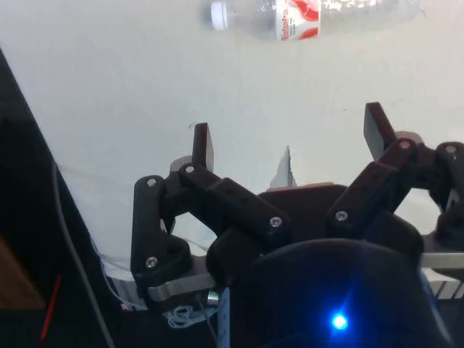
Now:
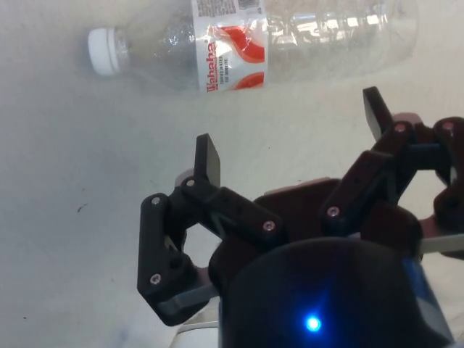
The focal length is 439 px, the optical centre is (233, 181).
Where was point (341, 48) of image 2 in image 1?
[371, 11]
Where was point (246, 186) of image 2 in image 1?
[305, 113]
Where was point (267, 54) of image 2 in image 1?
[320, 15]
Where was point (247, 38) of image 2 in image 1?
[308, 6]
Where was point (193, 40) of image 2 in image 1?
[275, 8]
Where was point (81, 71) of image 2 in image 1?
[201, 28]
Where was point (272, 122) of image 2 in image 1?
[326, 64]
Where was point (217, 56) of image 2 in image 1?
[289, 17]
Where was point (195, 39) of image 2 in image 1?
[276, 7]
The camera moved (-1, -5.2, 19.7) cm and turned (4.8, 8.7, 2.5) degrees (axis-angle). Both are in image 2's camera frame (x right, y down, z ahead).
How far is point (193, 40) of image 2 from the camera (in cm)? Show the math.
Match in image 1: (275, 8)
Lens distortion: small
Corrected for the turn = (275, 8) rotated by (-4.8, -8.7, -2.5) degrees = (201, 49)
Shift in y = 49 - 40 = 9 px, too small to triangulate
Depth by eye: about 28.8 cm
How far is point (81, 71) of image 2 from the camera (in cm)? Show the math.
Match in image 1: (201, 28)
Lens distortion: small
Corrected for the turn = (201, 28) rotated by (-4.8, -8.7, -2.5) degrees = (128, 68)
Shift in x = 128 - 81 = 47 px
Pixels from centre = 128 - 233 = -105 px
Depth = (focal length * move right - pixels from centre * move ahead) / shift = (439 * (-1) - (-105) * 19.7) / 47 = (-439 - (-2068.5)) / 47 = 1629.5 / 47 = 34.7 cm
